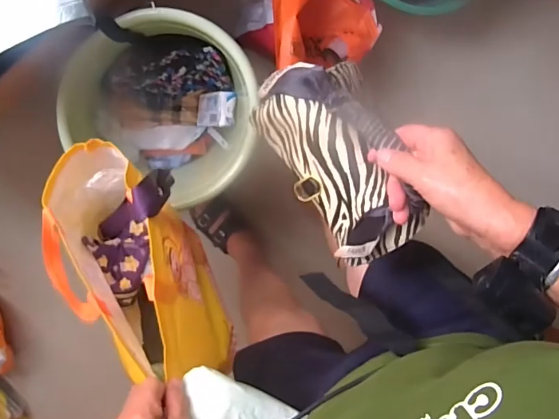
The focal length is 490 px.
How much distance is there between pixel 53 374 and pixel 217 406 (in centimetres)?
96.1

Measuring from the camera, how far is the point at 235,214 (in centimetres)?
102.5

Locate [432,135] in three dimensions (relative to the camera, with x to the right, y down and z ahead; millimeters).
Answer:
(126, -58, 388)

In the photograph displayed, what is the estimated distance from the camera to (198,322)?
1.906 feet

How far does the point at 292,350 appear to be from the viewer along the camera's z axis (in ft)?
2.318

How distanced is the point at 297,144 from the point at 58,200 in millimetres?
304

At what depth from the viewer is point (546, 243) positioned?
13.03 inches

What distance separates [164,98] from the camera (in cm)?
89.5

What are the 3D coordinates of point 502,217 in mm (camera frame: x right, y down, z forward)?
(167, 10, 342)

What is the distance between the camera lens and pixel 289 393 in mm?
565

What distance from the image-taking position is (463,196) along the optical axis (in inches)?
13.89

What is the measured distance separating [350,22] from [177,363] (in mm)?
769

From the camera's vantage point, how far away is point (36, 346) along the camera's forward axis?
46.43 inches

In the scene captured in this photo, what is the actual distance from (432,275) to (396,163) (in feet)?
0.774

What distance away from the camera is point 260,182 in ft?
3.308

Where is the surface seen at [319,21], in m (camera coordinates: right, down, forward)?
(0.091, -0.389, 0.975)
